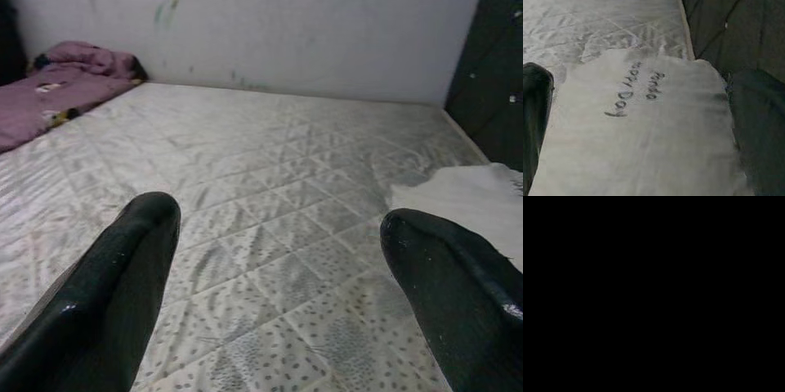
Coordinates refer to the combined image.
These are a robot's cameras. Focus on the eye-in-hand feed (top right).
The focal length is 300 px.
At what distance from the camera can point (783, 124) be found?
0.077 meters

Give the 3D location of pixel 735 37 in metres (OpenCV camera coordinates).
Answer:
(0.149, -0.112, 0.558)

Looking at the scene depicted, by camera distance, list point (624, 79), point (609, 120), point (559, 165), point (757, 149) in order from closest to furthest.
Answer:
point (757, 149), point (559, 165), point (609, 120), point (624, 79)

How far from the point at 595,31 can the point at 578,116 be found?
0.567 metres

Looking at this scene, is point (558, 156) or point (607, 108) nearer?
point (558, 156)

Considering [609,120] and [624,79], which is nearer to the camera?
[609,120]

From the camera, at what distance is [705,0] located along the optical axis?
2.739 feet

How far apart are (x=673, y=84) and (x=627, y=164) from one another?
177 millimetres

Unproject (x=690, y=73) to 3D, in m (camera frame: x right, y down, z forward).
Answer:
(0.063, -0.045, 0.534)

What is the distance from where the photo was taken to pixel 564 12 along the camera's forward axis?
0.986 m

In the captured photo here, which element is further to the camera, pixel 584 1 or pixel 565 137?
pixel 584 1

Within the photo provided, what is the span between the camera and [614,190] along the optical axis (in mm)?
316

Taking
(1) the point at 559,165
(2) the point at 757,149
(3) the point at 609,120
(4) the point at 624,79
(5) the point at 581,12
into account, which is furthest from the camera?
(5) the point at 581,12

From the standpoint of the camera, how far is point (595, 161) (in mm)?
345

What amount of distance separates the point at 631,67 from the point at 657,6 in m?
0.688

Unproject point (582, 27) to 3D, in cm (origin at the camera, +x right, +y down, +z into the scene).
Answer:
(-23.0, -22.7, 92.0)

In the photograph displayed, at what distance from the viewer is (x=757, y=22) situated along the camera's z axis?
0.472 meters

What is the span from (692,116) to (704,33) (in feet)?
1.400

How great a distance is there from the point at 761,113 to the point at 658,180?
0.849ft

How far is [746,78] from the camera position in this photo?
0.098 metres

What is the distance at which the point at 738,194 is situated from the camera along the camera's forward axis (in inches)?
14.09

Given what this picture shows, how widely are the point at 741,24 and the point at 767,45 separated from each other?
0.120m

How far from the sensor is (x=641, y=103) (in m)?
0.426
